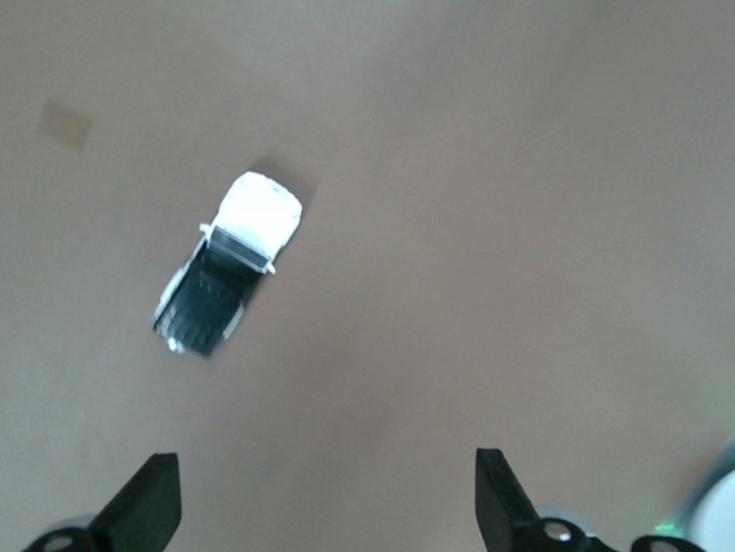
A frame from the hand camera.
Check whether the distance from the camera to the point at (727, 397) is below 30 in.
yes
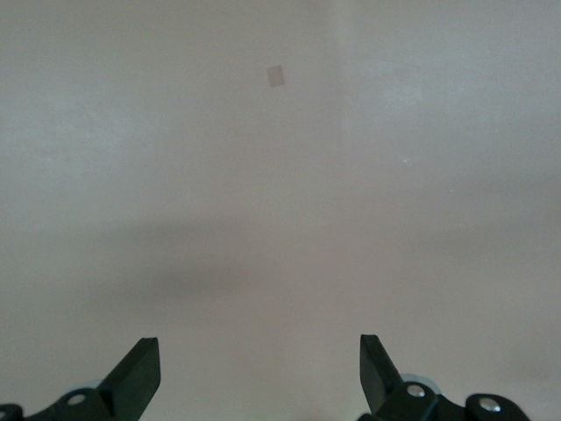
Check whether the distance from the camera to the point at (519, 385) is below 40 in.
yes
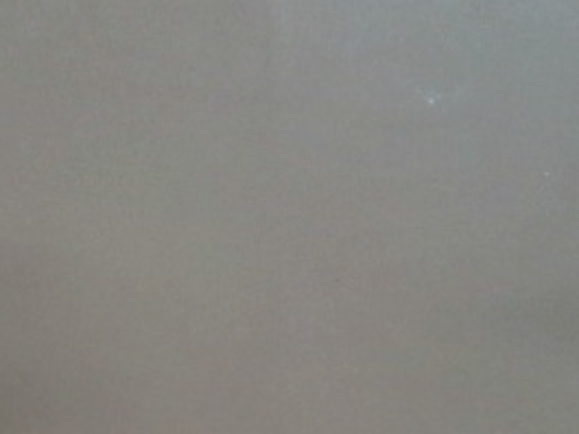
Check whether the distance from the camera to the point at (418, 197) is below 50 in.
yes
